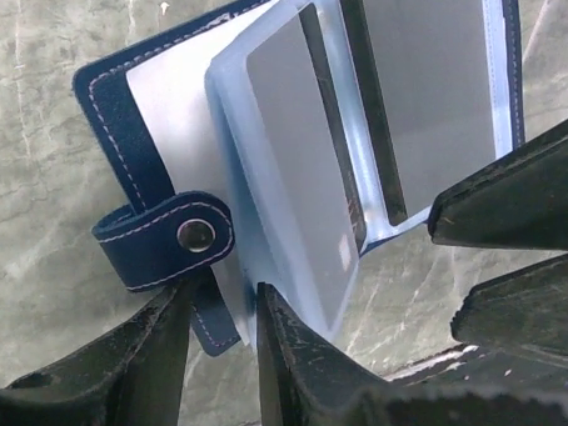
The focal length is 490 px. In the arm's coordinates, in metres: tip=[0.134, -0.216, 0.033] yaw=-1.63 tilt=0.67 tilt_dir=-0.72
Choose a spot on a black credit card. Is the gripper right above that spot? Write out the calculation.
Black credit card: pixel (310, 25)
Going straight down, the gripper lands at: (243, 295)
Gap right in the picture ≈ 0.025 m
Gap up in the picture ≈ 0.077 m
Picture right, in the arm's axes = (cos(yaw), sin(yaw)) = (cos(-1.63), sin(-1.63)) = (-0.059, -0.998)
Picture up, in the arm's axes = (-sin(yaw), cos(yaw)) = (0.998, -0.059)
Move = gap right × picture right + gap up × picture up = 0.025 × (-0.059, -0.998) + 0.077 × (0.998, -0.059) = (0.075, -0.029) m
New position = tip + move = (0.134, -0.216) + (0.075, -0.029) = (0.209, -0.245) m
Length of the move = √(0.075² + (-0.029)²) = 0.080 m
Lined up (within 0.02 m)? 0.080 ≥ 0.02, so no
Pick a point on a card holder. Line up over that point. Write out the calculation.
Card holder: pixel (163, 108)
Going straight down, the gripper lands at: (243, 295)
Gap right in the picture ≈ -0.020 m
Gap up in the picture ≈ 0.057 m
Picture right, in the arm's axes = (cos(yaw), sin(yaw)) = (cos(-1.63), sin(-1.63)) = (-0.059, -0.998)
Picture up, in the arm's axes = (-sin(yaw), cos(yaw)) = (0.998, -0.059)
Move = gap right × picture right + gap up × picture up = -0.020 × (-0.059, -0.998) + 0.057 × (0.998, -0.059) = (0.058, 0.017) m
New position = tip + move = (0.134, -0.216) + (0.058, 0.017) = (0.192, -0.199) m
Length of the move = √(0.058² + 0.017²) = 0.060 m
Already lined up (within 0.02 m)? 0.060 ≥ 0.02, so no
